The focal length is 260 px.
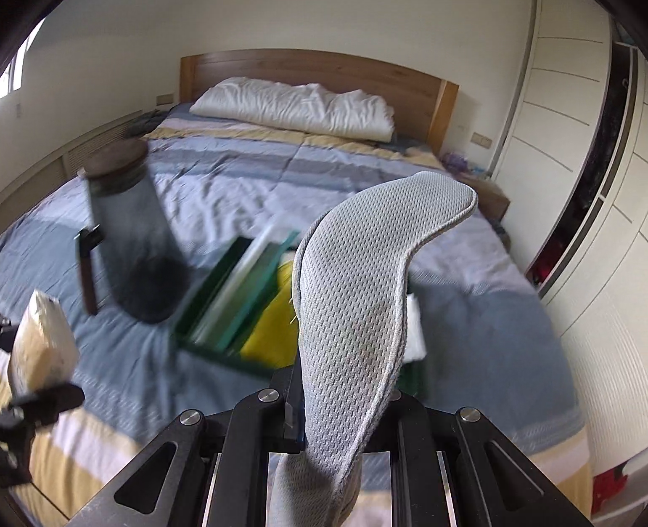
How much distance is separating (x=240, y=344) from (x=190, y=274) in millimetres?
164

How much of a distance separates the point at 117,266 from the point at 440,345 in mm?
460

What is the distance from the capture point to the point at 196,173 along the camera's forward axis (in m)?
0.700

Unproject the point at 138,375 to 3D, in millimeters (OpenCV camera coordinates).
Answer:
(-235, 135, 245)

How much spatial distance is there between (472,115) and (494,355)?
163.9 cm

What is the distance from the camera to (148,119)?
1321 mm

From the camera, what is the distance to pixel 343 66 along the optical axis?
1.216 meters

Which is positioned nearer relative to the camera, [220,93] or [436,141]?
[220,93]

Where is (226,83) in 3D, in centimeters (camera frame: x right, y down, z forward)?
(-54.1, -101.2, 112.9)

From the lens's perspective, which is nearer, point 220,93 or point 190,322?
point 190,322

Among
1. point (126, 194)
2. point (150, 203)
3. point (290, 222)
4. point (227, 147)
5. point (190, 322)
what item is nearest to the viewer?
point (126, 194)

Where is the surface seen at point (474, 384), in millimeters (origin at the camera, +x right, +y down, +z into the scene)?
(215, 169, 298)

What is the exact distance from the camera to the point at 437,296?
426 millimetres

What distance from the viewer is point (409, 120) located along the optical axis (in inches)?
53.54

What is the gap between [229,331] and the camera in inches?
12.28

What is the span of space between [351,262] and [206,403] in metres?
0.271

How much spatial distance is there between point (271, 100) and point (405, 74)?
80.7 centimetres

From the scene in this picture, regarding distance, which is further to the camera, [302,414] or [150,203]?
[150,203]

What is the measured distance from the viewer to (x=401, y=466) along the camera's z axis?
0.047 meters

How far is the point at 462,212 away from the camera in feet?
0.259

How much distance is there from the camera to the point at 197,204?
1.807 ft

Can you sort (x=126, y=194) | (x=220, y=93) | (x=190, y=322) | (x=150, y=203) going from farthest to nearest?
(x=220, y=93)
(x=190, y=322)
(x=150, y=203)
(x=126, y=194)

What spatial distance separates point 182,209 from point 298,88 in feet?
3.322
